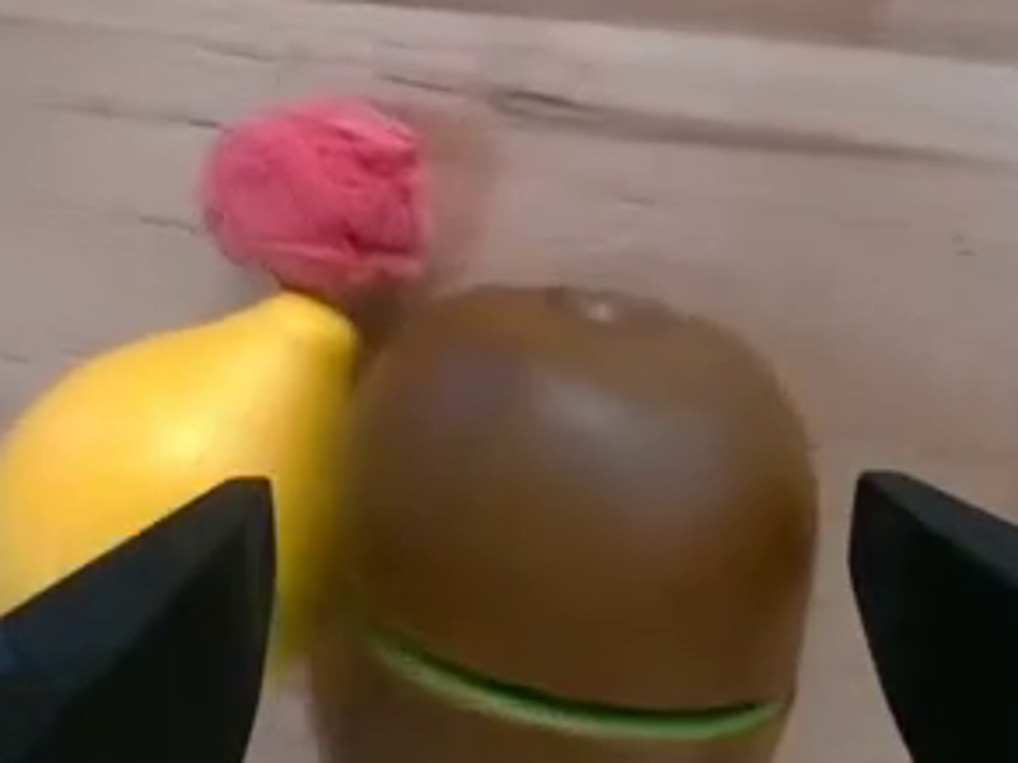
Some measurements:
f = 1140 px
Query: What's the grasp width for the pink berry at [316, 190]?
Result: Roughly 2.6 centimetres.
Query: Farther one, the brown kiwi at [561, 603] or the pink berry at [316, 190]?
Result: The pink berry.
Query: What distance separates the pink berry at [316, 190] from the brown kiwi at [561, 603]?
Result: Roughly 5.4 centimetres.
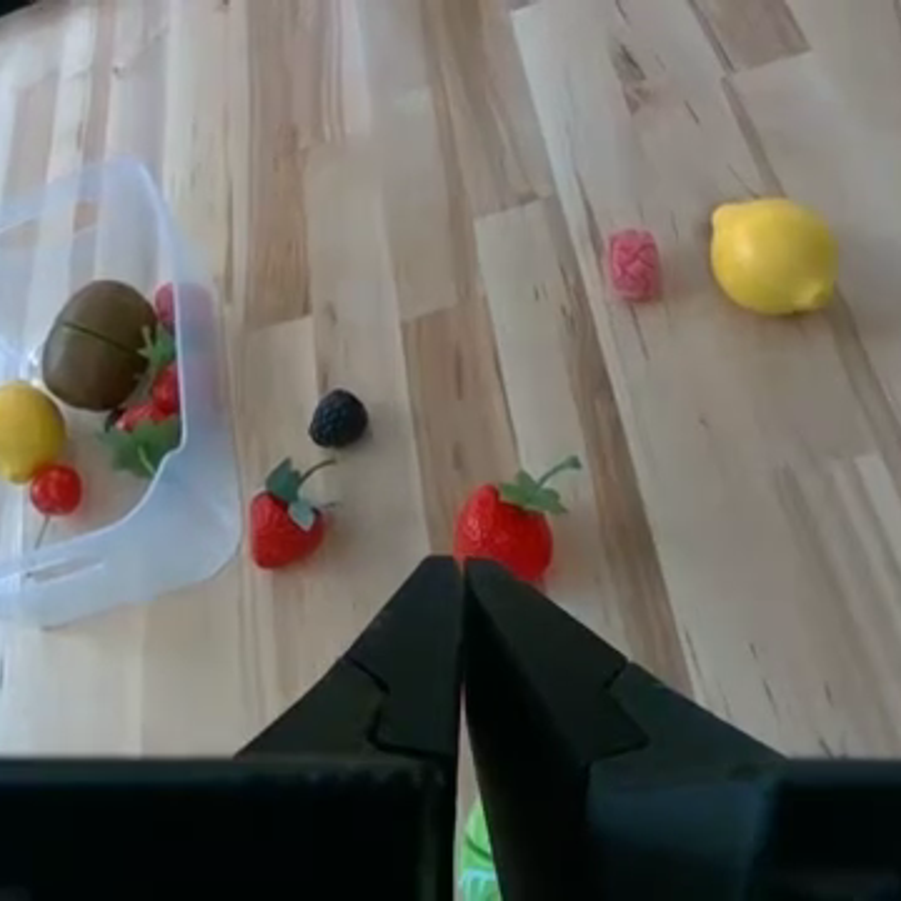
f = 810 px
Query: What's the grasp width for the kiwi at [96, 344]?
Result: Roughly 4.9 centimetres.
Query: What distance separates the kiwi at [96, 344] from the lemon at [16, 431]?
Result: Roughly 5.6 centimetres.
